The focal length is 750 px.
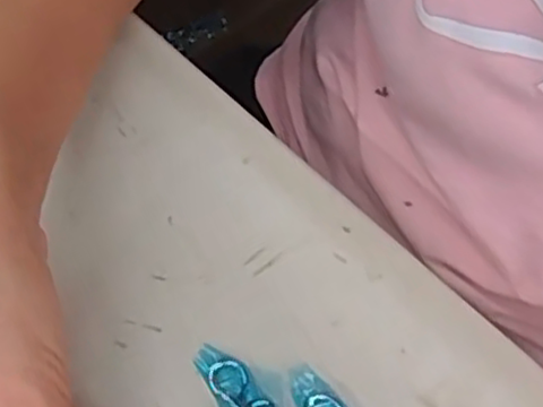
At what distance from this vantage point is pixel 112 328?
0.29 metres

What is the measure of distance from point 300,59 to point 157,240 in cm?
22.2

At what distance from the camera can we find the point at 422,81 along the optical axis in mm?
289

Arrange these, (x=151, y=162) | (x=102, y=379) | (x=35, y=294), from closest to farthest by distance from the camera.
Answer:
(x=35, y=294) < (x=102, y=379) < (x=151, y=162)

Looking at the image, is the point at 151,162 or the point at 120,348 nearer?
the point at 120,348

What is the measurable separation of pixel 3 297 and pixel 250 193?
0.13 metres

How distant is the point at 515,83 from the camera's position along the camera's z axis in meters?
0.27

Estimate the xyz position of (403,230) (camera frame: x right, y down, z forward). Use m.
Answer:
(0.066, 0.012, 0.383)

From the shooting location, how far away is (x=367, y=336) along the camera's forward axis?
0.29m

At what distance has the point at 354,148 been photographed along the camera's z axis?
1.316 ft

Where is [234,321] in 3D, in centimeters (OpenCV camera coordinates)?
(-1.4, 4.4, 29.1)

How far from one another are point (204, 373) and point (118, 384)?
31 mm

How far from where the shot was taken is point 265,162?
31.4 centimetres

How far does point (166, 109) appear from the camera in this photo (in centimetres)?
32.2

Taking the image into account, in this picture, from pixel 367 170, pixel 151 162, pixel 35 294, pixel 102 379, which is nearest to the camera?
pixel 35 294

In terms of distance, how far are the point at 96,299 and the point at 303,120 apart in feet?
0.69

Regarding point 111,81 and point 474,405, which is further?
point 111,81

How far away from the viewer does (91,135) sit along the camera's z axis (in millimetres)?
315

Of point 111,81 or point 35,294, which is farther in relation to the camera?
point 111,81

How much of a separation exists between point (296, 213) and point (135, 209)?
0.07 metres

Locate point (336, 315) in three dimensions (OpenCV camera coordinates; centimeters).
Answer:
(2.4, 4.2, 29.3)

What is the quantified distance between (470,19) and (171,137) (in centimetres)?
13.1

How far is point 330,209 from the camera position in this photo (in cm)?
30.5
